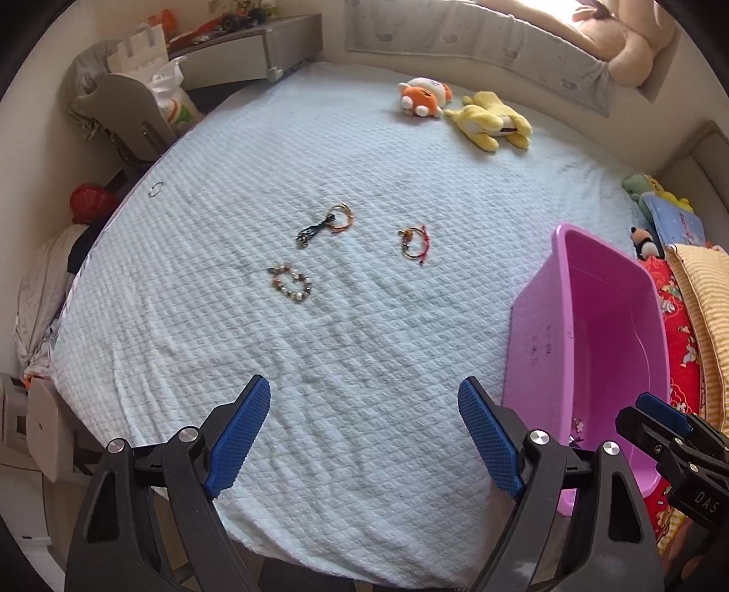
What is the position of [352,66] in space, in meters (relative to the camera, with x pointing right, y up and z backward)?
(-0.051, 0.998, -0.852)

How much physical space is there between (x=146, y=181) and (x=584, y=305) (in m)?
1.095

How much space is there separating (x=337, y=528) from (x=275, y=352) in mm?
274

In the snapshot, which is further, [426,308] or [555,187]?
[555,187]

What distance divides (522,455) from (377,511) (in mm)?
339

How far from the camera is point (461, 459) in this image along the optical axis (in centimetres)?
34.0

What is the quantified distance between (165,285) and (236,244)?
165 millimetres

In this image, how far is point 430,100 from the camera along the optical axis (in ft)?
2.057

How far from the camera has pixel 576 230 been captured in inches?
11.48

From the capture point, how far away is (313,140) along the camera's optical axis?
23.87 inches

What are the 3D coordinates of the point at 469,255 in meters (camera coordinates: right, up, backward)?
(0.191, 0.091, -0.484)

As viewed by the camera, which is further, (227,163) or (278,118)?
(278,118)

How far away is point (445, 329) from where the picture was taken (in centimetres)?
42.5

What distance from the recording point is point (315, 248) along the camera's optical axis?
1.564 ft

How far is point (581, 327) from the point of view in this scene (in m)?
0.434

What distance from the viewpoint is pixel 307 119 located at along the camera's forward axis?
65.3 cm

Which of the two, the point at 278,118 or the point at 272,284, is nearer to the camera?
the point at 272,284

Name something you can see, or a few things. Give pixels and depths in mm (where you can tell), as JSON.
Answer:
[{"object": "thin ring", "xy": [156, 189]}, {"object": "charm", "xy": [415, 244], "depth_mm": 486}, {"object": "pink tub", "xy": [538, 337], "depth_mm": 309}, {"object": "dark tassel", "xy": [326, 223], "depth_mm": 492}]
